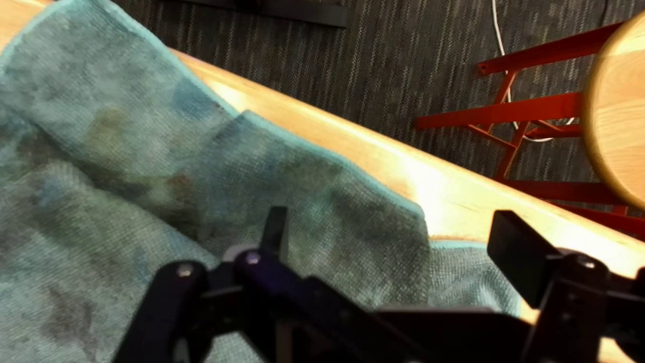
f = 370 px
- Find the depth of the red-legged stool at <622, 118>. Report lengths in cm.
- 56.0 cm
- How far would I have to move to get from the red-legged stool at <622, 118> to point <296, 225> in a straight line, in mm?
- 606 mm
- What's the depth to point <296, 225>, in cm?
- 19.3 cm
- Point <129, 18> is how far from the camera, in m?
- 0.187 m
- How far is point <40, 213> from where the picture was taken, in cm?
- 16.8 cm
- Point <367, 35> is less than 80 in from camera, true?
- Yes
